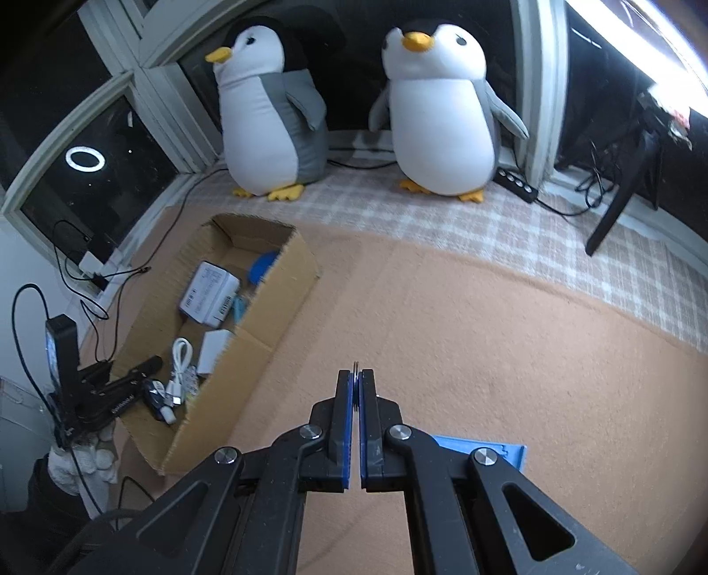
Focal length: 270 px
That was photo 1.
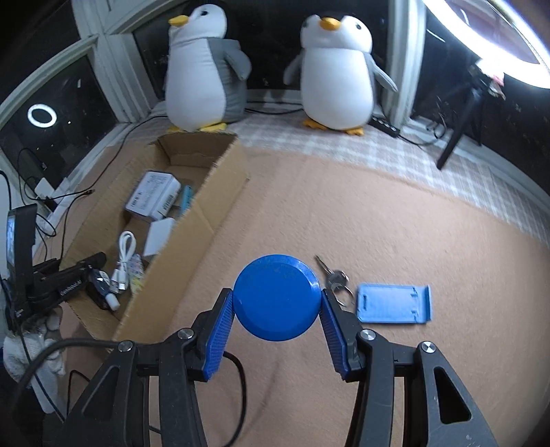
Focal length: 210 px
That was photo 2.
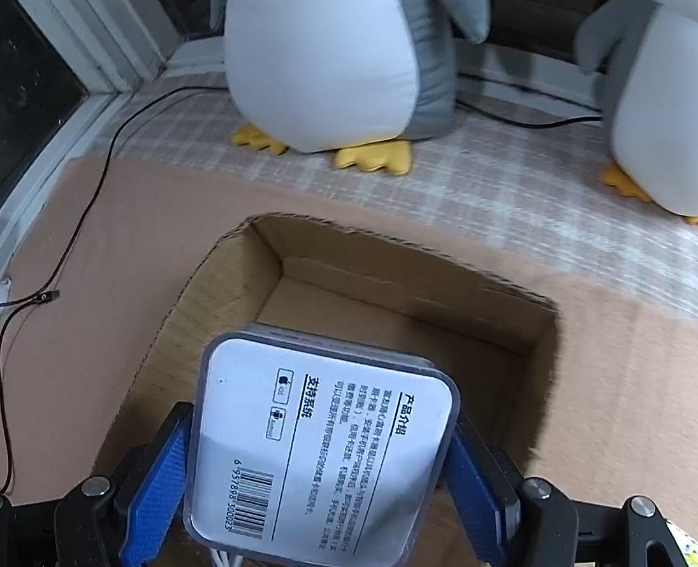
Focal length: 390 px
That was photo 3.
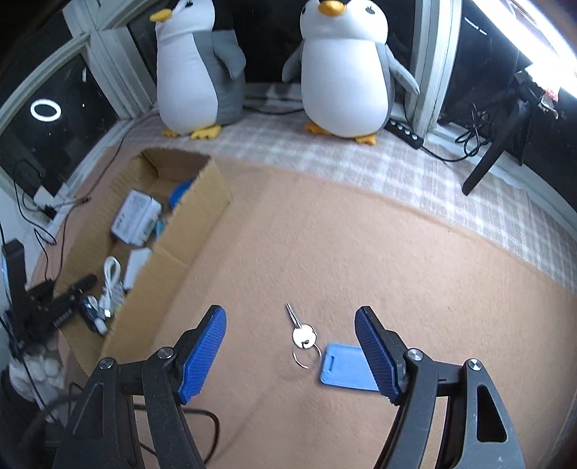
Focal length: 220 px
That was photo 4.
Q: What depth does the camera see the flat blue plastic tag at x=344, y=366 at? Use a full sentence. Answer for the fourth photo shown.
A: The range from the camera to the flat blue plastic tag at x=344, y=366 is 16.3 centimetres.
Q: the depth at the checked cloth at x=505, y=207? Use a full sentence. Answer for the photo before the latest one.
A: The checked cloth at x=505, y=207 lies at roughly 24.8 centimetres from the camera.
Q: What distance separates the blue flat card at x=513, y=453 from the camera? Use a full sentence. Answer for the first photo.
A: The blue flat card at x=513, y=453 has a depth from the camera of 15.9 centimetres.
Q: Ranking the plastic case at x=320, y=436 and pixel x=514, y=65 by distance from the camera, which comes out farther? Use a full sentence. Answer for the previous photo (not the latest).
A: As for the plastic case at x=320, y=436 and pixel x=514, y=65, the farther away is pixel x=514, y=65.
